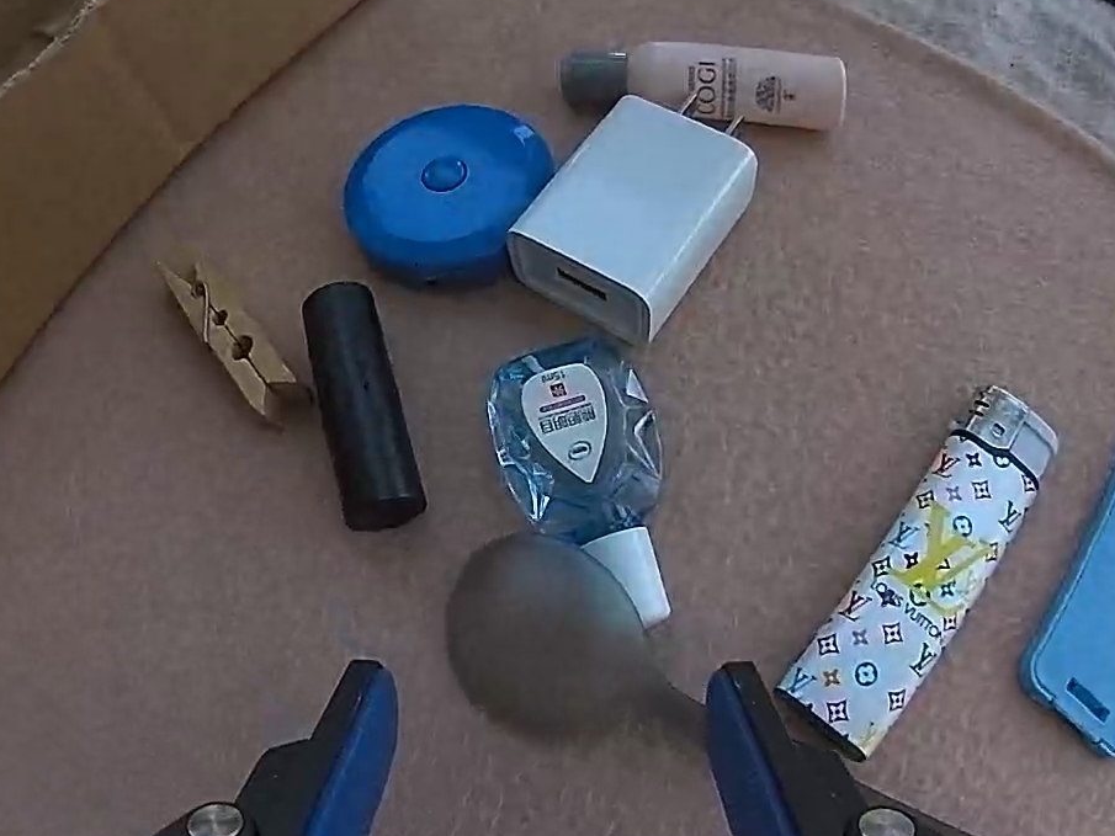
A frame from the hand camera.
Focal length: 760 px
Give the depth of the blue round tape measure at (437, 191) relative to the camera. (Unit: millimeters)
163 mm

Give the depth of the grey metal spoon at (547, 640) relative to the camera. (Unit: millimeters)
137 mm

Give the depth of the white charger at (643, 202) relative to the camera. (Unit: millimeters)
147 mm

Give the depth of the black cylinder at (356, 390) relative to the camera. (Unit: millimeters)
147 mm

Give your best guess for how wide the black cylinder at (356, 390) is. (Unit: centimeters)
1.6 cm

